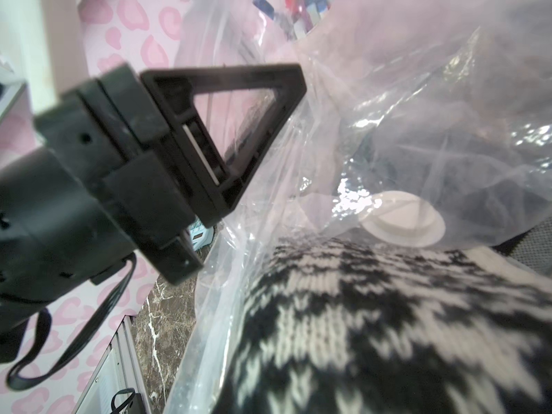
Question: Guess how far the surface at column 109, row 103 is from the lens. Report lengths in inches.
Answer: approximately 2.4 in

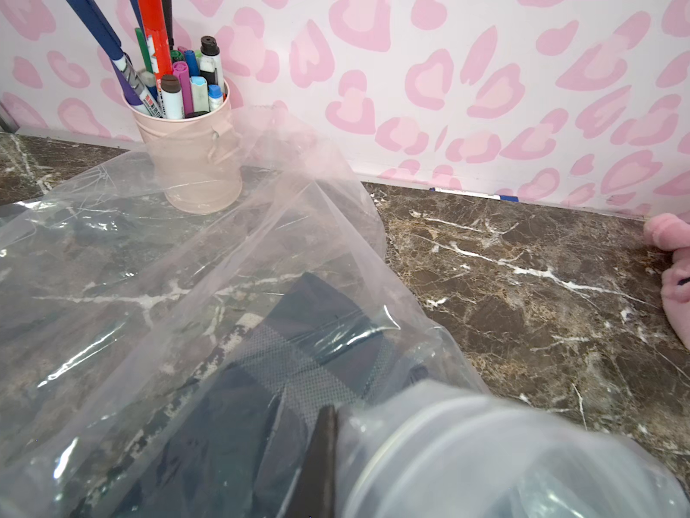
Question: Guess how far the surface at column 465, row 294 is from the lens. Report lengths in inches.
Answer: approximately 13.8 in

